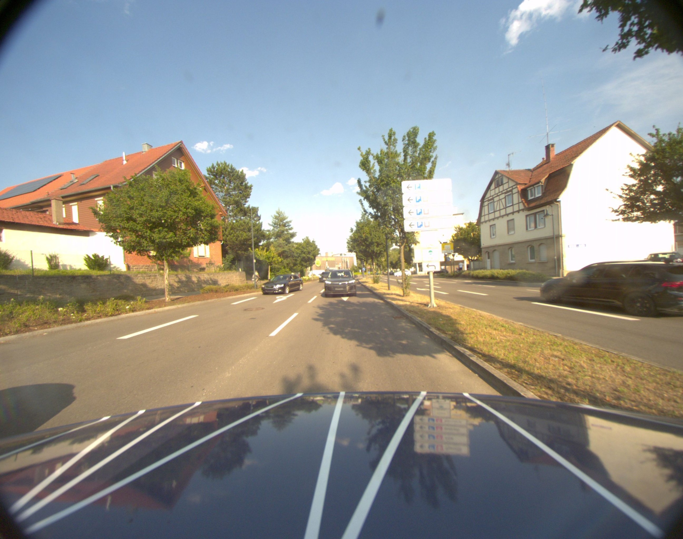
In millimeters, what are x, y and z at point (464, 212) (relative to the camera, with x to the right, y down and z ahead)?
(30747, -15070, 60376)

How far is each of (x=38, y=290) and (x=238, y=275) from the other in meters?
14.9

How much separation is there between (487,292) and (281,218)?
32.3 m

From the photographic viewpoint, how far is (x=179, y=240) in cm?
1266

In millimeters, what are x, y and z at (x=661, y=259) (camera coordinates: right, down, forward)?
(21442, -827, 16147)

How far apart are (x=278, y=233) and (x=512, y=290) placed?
32.1 meters

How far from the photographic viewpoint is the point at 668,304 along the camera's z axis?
19.0 ft

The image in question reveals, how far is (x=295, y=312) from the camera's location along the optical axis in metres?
10.0

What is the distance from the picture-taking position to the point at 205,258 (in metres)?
26.2

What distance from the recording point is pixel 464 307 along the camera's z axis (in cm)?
947

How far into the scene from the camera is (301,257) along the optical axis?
37.3 meters

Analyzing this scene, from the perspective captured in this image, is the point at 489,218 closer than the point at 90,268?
No

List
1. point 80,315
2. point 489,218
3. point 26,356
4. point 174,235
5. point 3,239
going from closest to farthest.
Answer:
point 26,356, point 80,315, point 174,235, point 3,239, point 489,218

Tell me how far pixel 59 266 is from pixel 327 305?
58.9ft

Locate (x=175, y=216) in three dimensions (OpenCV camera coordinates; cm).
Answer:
(-813, -268, 1163)

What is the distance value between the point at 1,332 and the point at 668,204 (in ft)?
84.5

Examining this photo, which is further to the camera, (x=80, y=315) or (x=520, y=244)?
(x=520, y=244)

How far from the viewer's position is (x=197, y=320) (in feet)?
28.7

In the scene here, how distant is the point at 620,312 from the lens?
762 centimetres

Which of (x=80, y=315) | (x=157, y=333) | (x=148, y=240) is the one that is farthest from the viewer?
(x=148, y=240)

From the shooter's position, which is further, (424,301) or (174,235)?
(174,235)

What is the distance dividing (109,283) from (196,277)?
6.47m

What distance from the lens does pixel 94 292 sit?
14.6m
